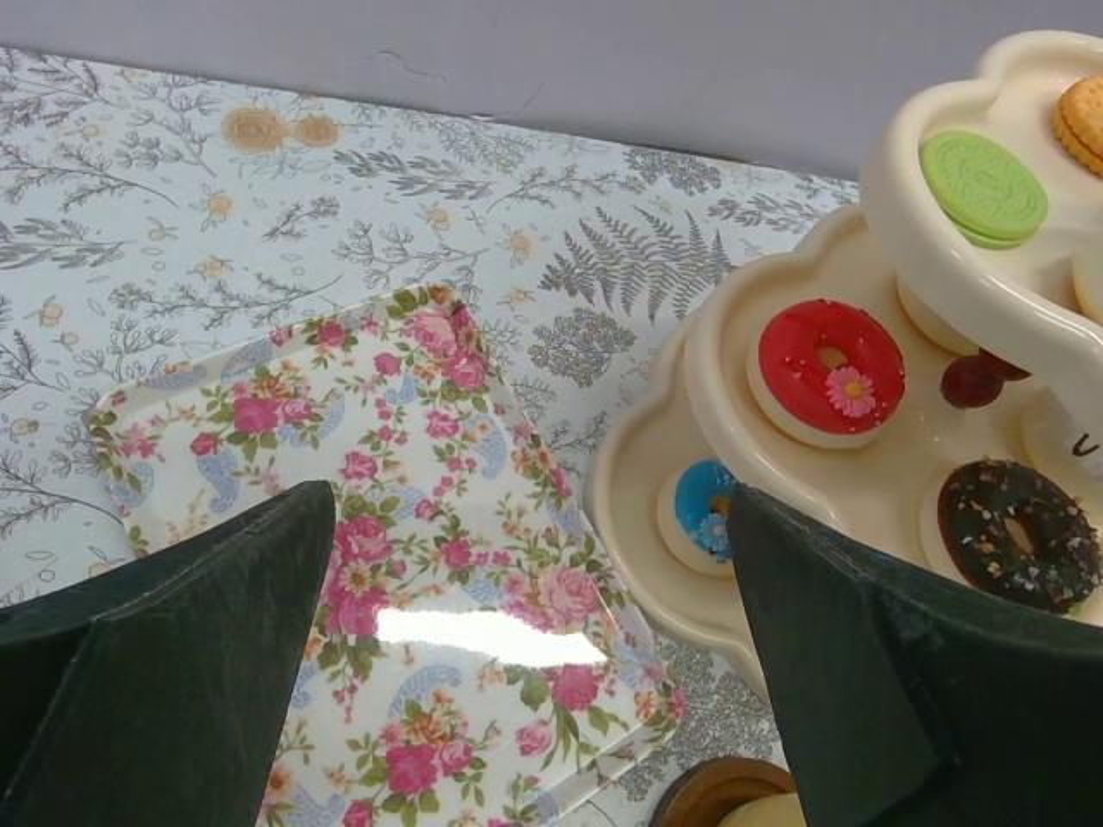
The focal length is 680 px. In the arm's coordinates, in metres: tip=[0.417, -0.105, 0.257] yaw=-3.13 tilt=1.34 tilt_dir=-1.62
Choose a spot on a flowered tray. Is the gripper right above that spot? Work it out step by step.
Flowered tray: at (485, 679)
Where the gripper would land: (425, 644)
Offset right in the image ≈ 0.032 m
Offset up in the image ≈ -0.016 m
Image right, in the arm's axes = (cos(yaw), sin(yaw)) = (cos(-3.13), sin(-3.13)) = (-1.000, -0.012)
Image up, in the arm's axes = (-sin(yaw), cos(yaw)) = (0.012, -1.000)
Move = offset right × image right + offset up × image up = 0.032 × (-1.000, -0.012) + (-0.016) × (0.012, -1.000) = (-0.032, 0.016) m
Goal = tip + move = (0.417, -0.105) + (-0.032, 0.016) = (0.385, -0.089) m
Distance to move = √((-0.032)² + 0.016²) = 0.036 m
Lined up (within 0.02 m)? 0.036 ≥ 0.02, so no
